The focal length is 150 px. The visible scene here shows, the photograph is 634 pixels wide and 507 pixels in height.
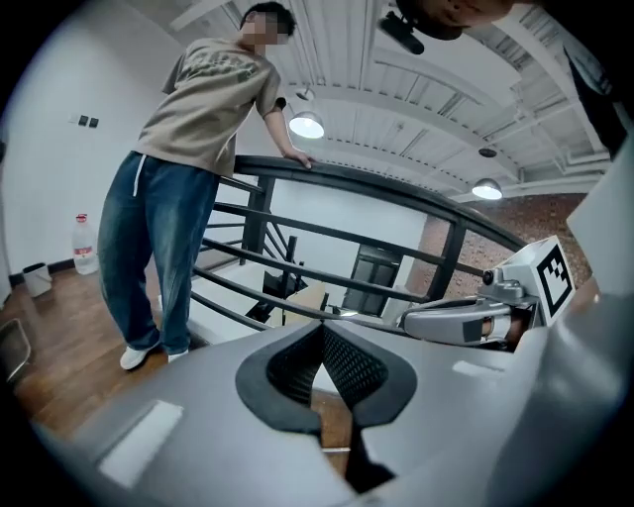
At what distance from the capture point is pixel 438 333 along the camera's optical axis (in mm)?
99

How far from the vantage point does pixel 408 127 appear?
6.425ft

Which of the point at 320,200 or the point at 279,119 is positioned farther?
the point at 320,200

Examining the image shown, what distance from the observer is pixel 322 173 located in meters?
0.456

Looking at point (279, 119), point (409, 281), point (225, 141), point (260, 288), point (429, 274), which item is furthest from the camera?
point (409, 281)

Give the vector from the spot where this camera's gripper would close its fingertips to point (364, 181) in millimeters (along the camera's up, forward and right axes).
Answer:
(276, 328, 136)

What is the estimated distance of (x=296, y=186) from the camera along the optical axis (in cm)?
457.5

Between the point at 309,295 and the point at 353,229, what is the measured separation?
254.4 cm

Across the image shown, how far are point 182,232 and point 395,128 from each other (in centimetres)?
338.9

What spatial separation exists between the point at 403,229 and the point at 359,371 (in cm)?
545.6

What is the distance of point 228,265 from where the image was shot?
1.293 metres

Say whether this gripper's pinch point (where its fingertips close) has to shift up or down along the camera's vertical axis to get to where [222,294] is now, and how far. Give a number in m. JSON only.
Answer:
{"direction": "down", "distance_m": 0.310}

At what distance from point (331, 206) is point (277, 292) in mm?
3070

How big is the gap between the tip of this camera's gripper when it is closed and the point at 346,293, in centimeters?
549.4

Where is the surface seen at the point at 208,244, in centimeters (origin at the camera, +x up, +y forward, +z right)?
(3.4, 58.0, -49.2)

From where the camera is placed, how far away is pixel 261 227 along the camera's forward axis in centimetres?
155.4

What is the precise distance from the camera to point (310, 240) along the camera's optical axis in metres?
5.171

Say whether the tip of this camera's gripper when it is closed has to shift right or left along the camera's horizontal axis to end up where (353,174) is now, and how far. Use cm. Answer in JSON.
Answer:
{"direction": "right", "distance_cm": 10.1}

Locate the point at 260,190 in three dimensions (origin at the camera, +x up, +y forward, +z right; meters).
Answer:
(0.631, 1.420, -0.604)

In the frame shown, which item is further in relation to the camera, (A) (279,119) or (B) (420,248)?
(B) (420,248)

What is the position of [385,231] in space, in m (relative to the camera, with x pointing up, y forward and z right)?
(0.684, 4.706, 2.235)

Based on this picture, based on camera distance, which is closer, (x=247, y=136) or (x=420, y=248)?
(x=247, y=136)

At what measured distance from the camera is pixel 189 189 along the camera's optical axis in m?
0.340

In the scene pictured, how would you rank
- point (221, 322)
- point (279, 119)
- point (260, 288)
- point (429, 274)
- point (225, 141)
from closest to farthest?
point (225, 141)
point (279, 119)
point (221, 322)
point (260, 288)
point (429, 274)

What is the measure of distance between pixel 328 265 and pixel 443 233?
393.1 centimetres

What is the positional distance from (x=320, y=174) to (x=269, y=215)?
22.5 centimetres

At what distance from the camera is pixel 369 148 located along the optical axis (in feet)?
10.279
